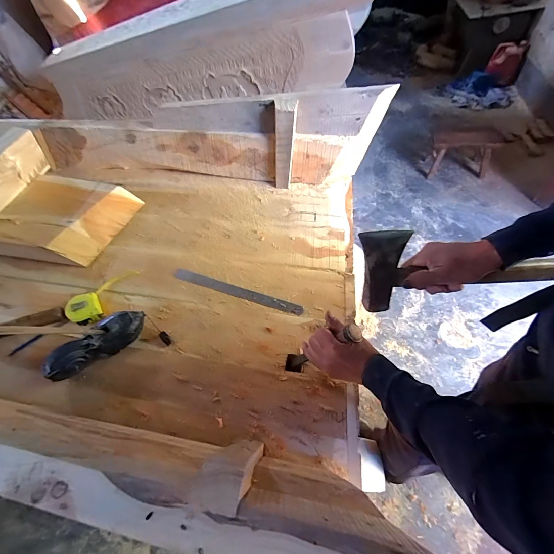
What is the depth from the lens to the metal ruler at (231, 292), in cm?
71.7
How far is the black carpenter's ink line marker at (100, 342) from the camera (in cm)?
60.3
